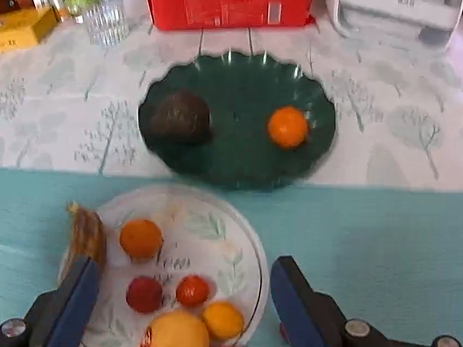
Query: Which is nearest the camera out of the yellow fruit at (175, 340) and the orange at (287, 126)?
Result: the yellow fruit
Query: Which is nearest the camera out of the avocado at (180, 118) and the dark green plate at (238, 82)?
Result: the avocado
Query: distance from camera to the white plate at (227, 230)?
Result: roughly 327 millimeters
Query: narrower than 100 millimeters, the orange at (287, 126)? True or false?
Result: true
